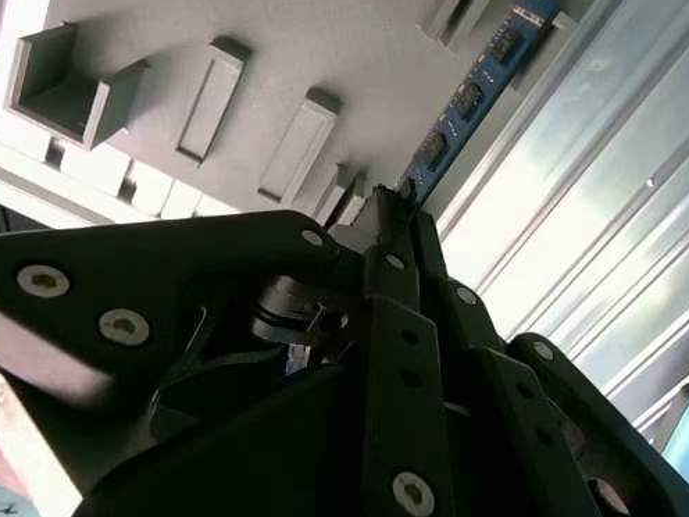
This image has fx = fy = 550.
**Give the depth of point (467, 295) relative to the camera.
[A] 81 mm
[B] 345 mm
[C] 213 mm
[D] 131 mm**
D

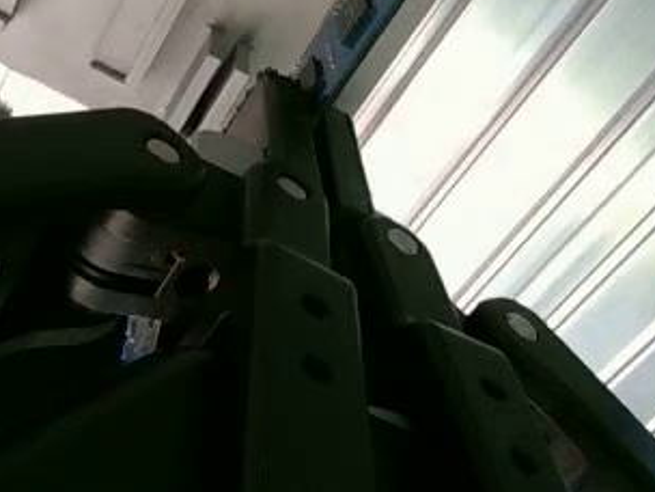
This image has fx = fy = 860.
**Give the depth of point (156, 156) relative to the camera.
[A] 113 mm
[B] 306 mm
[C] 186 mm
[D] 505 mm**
A

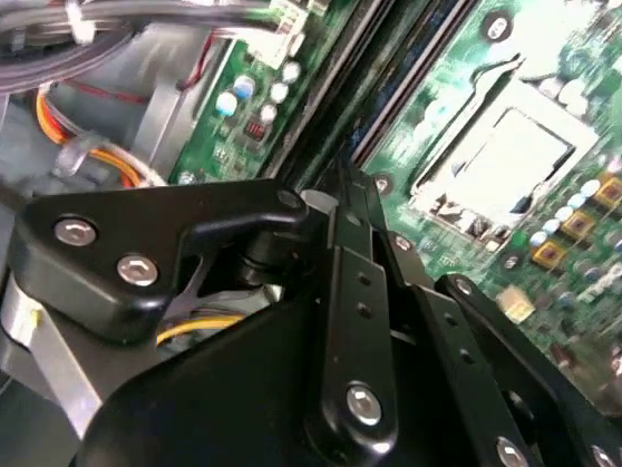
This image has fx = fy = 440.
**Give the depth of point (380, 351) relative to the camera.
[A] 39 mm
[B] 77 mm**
B

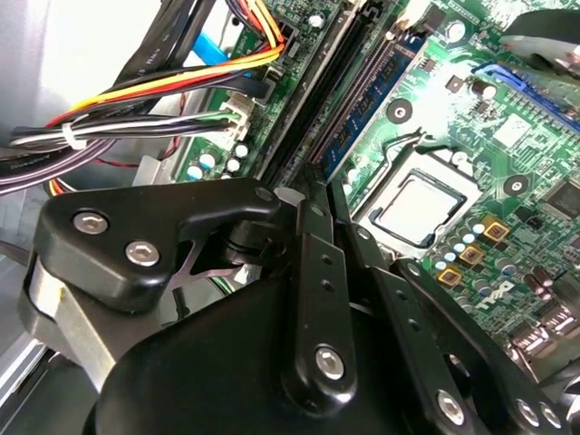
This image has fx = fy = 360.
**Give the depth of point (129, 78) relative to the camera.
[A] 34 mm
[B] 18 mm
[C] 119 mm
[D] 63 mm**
C

